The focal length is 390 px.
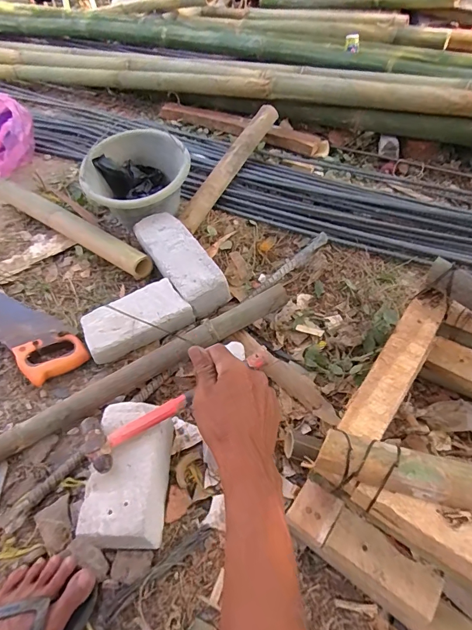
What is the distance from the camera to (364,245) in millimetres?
947

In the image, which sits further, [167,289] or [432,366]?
[167,289]

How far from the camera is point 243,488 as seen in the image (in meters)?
0.34

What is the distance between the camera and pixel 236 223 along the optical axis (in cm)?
102.8

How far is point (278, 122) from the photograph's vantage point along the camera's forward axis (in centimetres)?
125.2

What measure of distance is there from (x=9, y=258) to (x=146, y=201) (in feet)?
1.31

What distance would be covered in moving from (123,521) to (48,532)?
175mm

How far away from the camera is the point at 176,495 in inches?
25.02

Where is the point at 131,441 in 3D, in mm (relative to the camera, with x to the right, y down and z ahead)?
(-160, 193, 598)

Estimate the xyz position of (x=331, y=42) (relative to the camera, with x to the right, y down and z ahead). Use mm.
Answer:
(338, -967, 1391)

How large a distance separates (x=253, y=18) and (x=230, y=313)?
143.4cm

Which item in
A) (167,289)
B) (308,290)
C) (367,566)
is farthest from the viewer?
(308,290)

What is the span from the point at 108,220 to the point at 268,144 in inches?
21.64

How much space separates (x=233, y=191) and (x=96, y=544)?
87.4cm

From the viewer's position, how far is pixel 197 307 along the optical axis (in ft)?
2.68

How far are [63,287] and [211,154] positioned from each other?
642 mm

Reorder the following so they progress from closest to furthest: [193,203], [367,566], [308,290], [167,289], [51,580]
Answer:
[367,566]
[51,580]
[167,289]
[308,290]
[193,203]

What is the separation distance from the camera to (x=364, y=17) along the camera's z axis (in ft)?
4.65

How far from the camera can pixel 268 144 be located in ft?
4.01

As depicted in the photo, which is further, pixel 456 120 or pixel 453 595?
pixel 456 120

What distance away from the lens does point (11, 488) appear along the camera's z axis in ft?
2.17

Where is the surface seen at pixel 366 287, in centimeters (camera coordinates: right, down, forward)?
(28.7, -6.1, 87.4)

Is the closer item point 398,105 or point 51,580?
point 51,580
